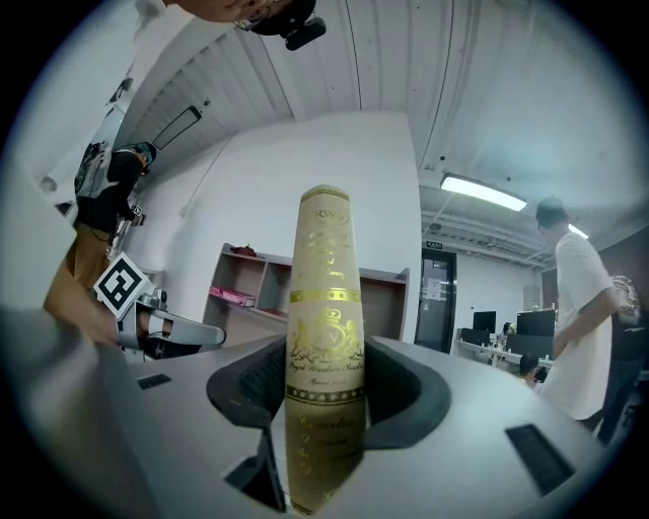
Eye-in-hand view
Between point (361, 267) and point (282, 376), the one that lies farther from the camera is point (361, 267).
Between point (421, 197) and point (419, 317), the one that lies farther from the camera is point (419, 317).
Between point (390, 309) and point (213, 227), the one that lies farther from the camera is point (213, 227).
Measured from the camera, point (405, 245) is 679 millimetres away.
